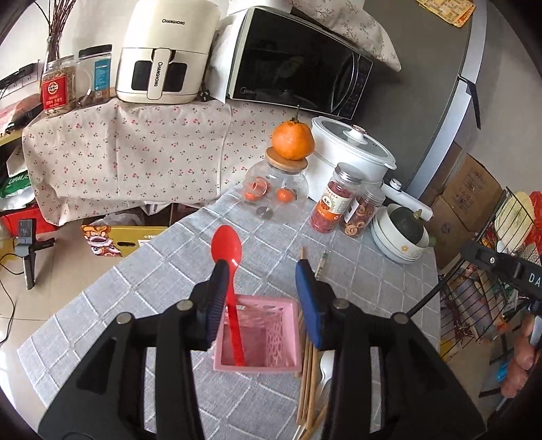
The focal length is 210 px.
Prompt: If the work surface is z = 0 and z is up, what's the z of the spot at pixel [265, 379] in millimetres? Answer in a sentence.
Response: Relative to the work surface, the height of the spot at pixel [265, 379] is 0 millimeters.

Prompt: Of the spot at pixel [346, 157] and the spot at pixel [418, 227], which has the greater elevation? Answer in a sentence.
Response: Of the spot at pixel [346, 157] and the spot at pixel [418, 227], the spot at pixel [346, 157] is higher.

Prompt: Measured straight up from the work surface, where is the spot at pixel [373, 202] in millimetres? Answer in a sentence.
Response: Relative to the work surface, the height of the spot at pixel [373, 202] is 101 millimeters.

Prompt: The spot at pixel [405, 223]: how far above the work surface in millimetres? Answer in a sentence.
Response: Relative to the work surface, the height of the spot at pixel [405, 223] is 94 millimeters.

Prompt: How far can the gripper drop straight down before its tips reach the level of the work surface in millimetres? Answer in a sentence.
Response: The tool tip's height over the work surface is 172 millimeters.

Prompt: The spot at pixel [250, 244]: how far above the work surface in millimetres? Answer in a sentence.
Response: Measured up from the work surface, the spot at pixel [250, 244] is at 0 millimeters.

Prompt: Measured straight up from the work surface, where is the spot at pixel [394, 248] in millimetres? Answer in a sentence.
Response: Relative to the work surface, the height of the spot at pixel [394, 248] is 40 millimeters.

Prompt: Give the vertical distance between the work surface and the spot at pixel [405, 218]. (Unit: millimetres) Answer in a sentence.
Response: Measured up from the work surface, the spot at pixel [405, 218] is at 99 millimeters.

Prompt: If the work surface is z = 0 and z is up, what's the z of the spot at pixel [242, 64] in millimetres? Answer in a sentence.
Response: Measured up from the work surface, the spot at pixel [242, 64] is at 264 millimeters.

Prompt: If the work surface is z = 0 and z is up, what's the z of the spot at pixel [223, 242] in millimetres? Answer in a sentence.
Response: Measured up from the work surface, the spot at pixel [223, 242] is at 145 millimeters.

